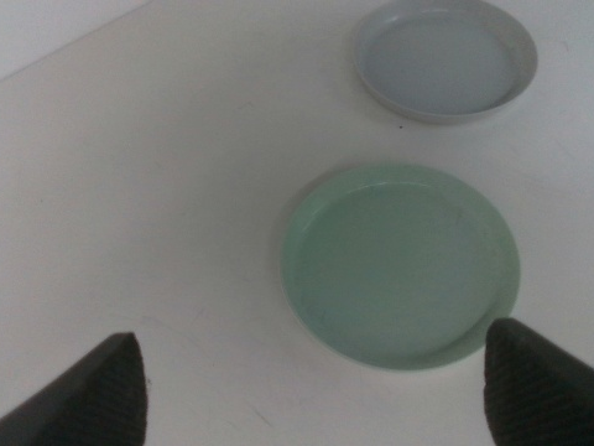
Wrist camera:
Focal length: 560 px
Sideways adjustment for the mint green bowl at pixel (401,263)? Right 8.3 cm
Measured only along the gripper's pointing direction, how far away from the fingertips is the mint green bowl at pixel (401,263)? About 33.5 cm
